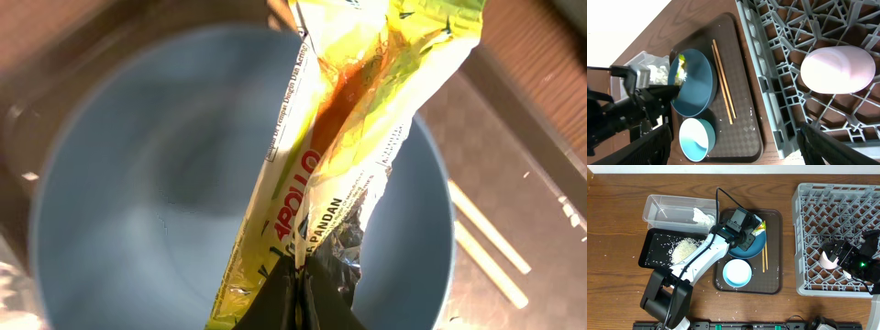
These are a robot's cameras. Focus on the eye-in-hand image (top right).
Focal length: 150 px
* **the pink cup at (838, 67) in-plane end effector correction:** right: 12.0 cm, then up: 1.6 cm
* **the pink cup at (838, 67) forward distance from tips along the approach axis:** 8.7 cm
